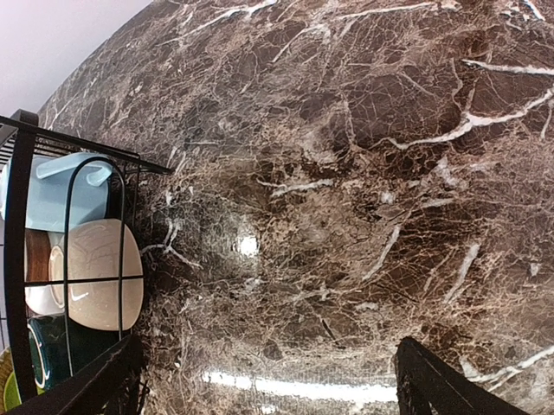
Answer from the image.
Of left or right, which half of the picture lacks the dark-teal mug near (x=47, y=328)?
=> right
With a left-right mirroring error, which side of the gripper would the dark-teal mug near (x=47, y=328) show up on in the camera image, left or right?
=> right
